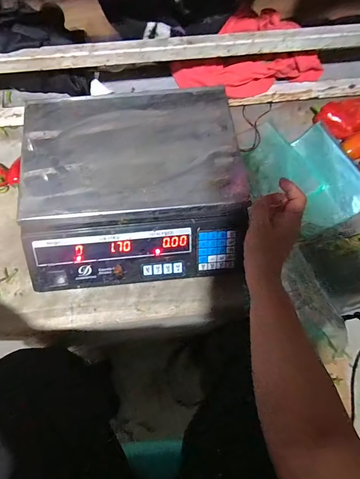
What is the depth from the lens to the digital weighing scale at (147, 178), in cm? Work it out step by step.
Edge pixels: (18, 192), (250, 192)
Actual size parallel to the image plane ~ 38.2 cm
Size in the image = 250 - 18 = 232 px
Focal length ~ 310 px
Distance from the camera = focal length * actual size / size in the image = 310 * 38.2 / 232 = 51.0 cm
